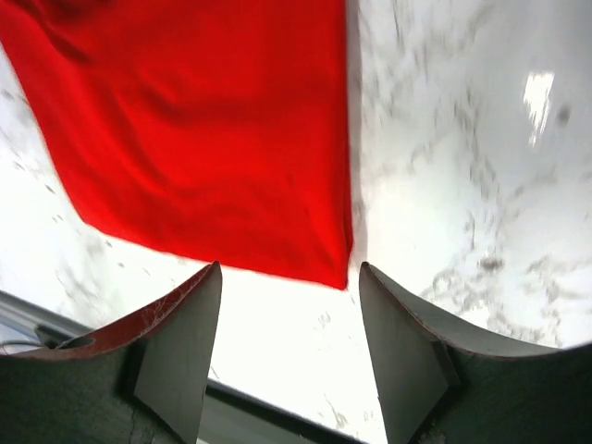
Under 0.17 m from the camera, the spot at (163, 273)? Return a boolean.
false

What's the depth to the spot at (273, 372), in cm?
roughly 35.0 cm

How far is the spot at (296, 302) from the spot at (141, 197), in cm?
roughly 14.6 cm

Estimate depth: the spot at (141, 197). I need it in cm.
roughly 27.8 cm

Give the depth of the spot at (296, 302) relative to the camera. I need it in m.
roughly 0.287 m

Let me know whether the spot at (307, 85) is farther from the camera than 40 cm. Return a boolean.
false

